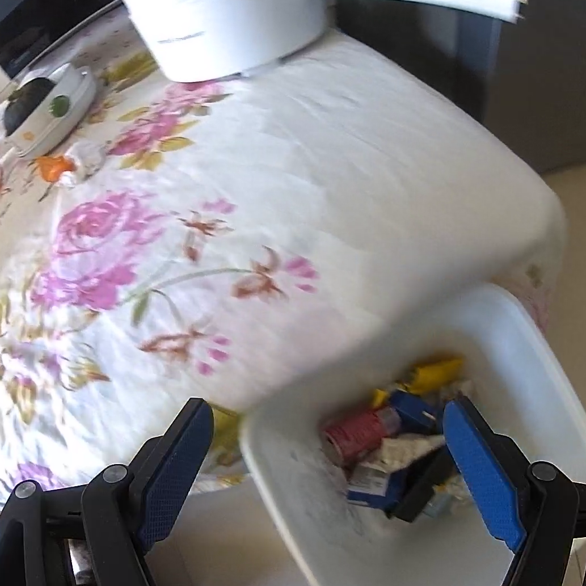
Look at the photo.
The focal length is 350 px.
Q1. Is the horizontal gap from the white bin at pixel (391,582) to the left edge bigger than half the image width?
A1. yes

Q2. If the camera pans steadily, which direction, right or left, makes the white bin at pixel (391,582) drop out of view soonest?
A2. left

